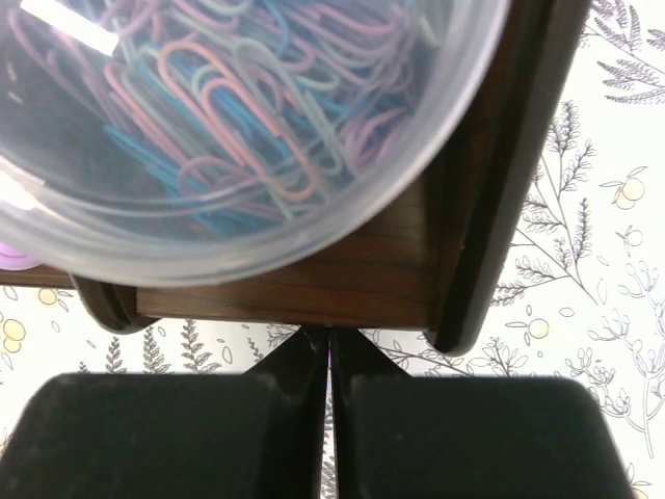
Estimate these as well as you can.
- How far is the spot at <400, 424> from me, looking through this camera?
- That's 32 millimetres.
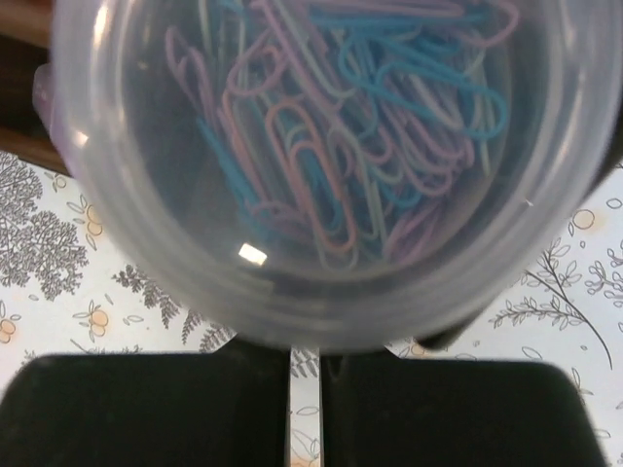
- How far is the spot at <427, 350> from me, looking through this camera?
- That's 197 millimetres.
